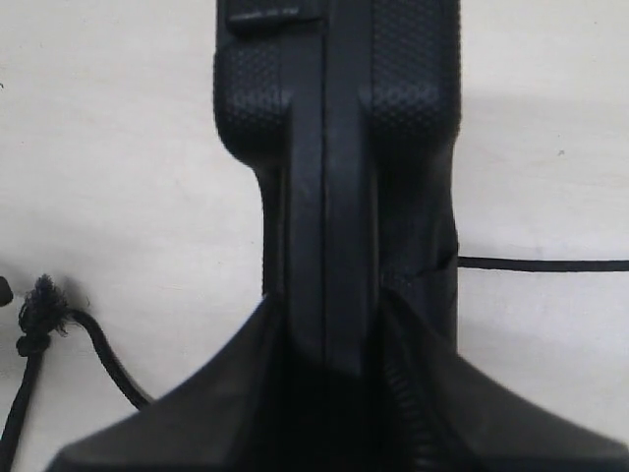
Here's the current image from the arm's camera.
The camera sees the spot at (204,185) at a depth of 34.4 cm.
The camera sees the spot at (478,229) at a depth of 30.5 cm.
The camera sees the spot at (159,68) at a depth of 36.0 cm.
